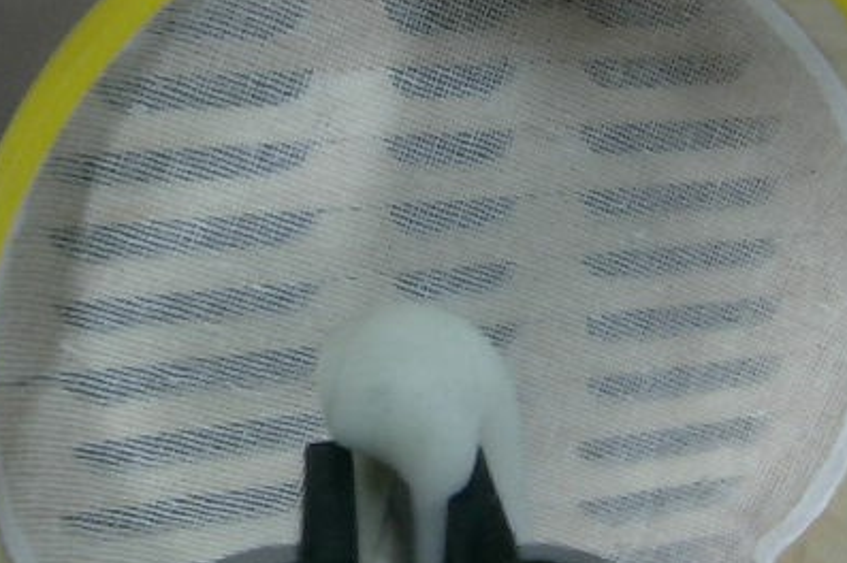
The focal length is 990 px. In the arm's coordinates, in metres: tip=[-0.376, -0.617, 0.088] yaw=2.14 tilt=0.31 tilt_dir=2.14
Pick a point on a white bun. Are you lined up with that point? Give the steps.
White bun: pixel (414, 391)
Going straight down, the gripper lands at: (394, 512)
Error right in the image: about 0.005 m
Error up in the image: about 0.018 m
Image right, in the arm's axes = (cos(yaw), sin(yaw)) = (cos(2.14), sin(2.14)) = (-0.539, 0.842)
Image up, in the arm's axes = (-sin(yaw), cos(yaw)) = (-0.842, -0.539)
Move = error right * image right + error up * image up = 0.005 * (-0.539, 0.842) + 0.018 * (-0.842, -0.539) = (-0.018, -0.005) m
New position = tip + move = (-0.376, -0.617) + (-0.018, -0.005) = (-0.394, -0.622) m
Length of the move = sqrt((-0.018)^2 + (-0.005)^2) = 0.019 m
Lined up (within 0.02 m)? 0.019 < 0.02, so yes
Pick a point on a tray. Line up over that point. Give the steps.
Tray: pixel (587, 173)
Going straight down, the gripper lands at: (394, 512)
Error right in the image: about 0.072 m
Error up in the image: about 0.044 m
Image right, in the arm's axes = (cos(yaw), sin(yaw)) = (cos(2.14), sin(2.14)) = (-0.539, 0.842)
Image up, in the arm's axes = (-sin(yaw), cos(yaw)) = (-0.842, -0.539)
Move = error right * image right + error up * image up = 0.072 * (-0.539, 0.842) + 0.044 * (-0.842, -0.539) = (-0.076, 0.037) m
New position = tip + move = (-0.376, -0.617) + (-0.076, 0.037) = (-0.452, -0.580) m
Length of the move = sqrt((-0.076)^2 + 0.037^2) = 0.085 m
Lined up already (within 0.02 m)? 0.085 >= 0.02, so no
